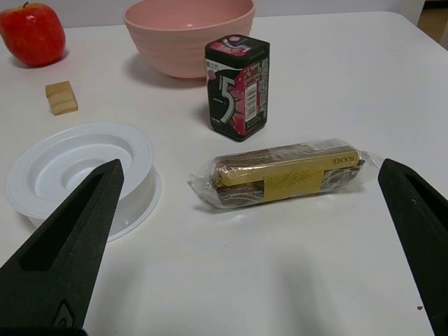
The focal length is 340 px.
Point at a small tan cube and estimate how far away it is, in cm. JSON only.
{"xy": [59, 92], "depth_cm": 35.1}
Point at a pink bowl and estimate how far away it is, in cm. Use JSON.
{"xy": [173, 33], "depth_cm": 32.4}
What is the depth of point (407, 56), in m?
0.426
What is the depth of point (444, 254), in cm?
7.9
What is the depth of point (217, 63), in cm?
26.7
